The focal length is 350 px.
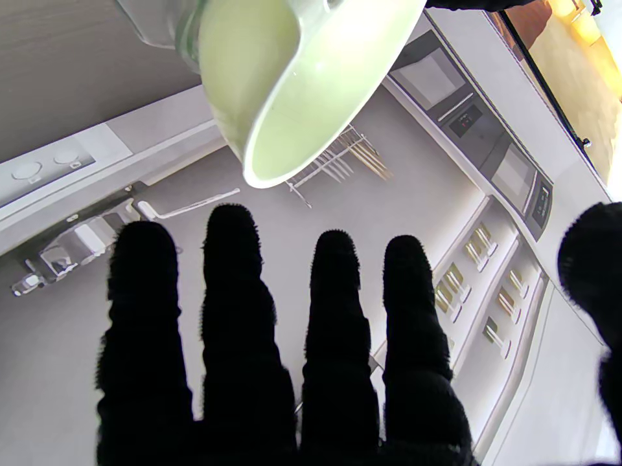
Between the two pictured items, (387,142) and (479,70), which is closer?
(387,142)

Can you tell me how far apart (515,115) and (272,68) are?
1114 mm

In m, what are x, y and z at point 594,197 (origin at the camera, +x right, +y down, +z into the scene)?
(0.860, -0.107, 1.067)

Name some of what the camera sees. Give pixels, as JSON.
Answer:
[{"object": "funnel", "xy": [289, 85]}]

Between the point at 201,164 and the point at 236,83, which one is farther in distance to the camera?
the point at 201,164

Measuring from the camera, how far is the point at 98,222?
16.54 inches

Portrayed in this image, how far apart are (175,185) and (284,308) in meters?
0.222

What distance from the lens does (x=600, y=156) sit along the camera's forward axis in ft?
8.092

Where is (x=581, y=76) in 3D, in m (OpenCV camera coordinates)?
(2.015, -1.168, 2.604)

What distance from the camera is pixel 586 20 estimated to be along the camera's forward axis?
2681mm

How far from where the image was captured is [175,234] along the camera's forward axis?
17.82 inches

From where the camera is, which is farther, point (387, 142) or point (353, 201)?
point (387, 142)

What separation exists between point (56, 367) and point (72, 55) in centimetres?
30.6

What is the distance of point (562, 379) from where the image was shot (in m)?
0.721

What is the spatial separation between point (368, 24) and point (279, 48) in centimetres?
9.7

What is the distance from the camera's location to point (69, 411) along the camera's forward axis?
0.353 meters

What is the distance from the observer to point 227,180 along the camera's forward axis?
50.7 centimetres

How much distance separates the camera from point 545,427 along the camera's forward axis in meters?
0.652
